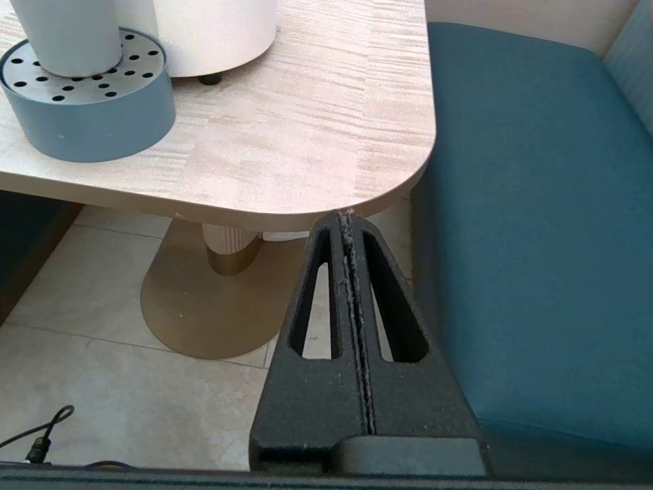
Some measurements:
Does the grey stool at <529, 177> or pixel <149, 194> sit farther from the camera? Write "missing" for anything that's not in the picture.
missing
Compute the depth of the table at <301, 143> in camera coordinates. A rough figure will do. Write "missing" for anything that's not in the picture.
around 358 mm
